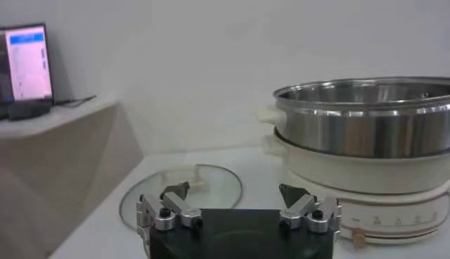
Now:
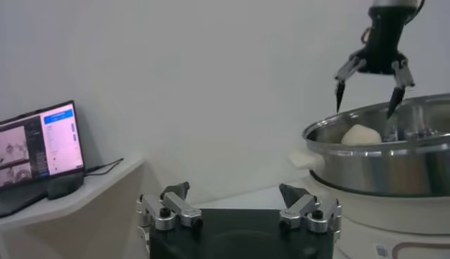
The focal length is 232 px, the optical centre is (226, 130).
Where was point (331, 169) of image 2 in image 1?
[292, 126]
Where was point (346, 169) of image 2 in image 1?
[306, 126]
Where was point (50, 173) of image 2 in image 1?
[15, 98]
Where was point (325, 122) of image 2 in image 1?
[299, 87]
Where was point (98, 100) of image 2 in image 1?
[73, 29]
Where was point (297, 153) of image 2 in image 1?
[266, 109]
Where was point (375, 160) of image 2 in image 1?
[333, 119]
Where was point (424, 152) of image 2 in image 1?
[376, 116]
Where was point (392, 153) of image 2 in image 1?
[350, 115]
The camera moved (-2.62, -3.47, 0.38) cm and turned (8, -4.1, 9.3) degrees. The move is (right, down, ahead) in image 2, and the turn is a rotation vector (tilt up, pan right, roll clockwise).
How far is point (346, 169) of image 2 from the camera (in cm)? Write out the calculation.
Match in image 1: (306, 126)
Lens distortion: small
With the camera's turn undone = (306, 126) rotated by (-8, 4.1, -9.3) degrees = (326, 144)
Parallax in y = 144 - 169 = -25 px
Pixels from centre = 144 - 130 = 14 px
Depth = (focal length * move down - pixels from centre * move ahead) / parallax = (232 * (-3.47) - 14 * 0.38) / (-25) = (-805.04 - 5.32) / (-25) = -810.36 / (-25) = 32.4 cm
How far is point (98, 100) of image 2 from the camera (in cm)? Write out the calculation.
Match in image 1: (73, 29)
Lens distortion: small
With the camera's turn undone = (73, 29) rotated by (-8, 4.1, -9.3) degrees = (91, 91)
Parallax in y = 91 - 100 = -9 px, too small to triangulate
Estimated depth ~ 78.3 cm
